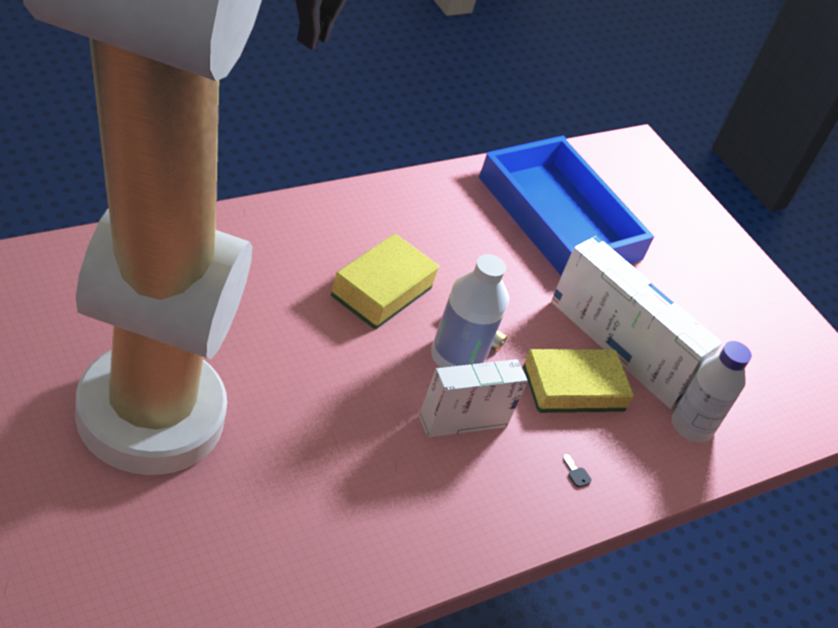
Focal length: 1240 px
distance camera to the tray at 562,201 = 1.56 m
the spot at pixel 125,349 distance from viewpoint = 1.07 m
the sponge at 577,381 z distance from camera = 1.31 m
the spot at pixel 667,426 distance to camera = 1.33 m
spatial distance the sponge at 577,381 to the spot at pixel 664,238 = 0.33 m
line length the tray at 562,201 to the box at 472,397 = 0.42 m
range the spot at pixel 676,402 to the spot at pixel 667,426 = 0.03 m
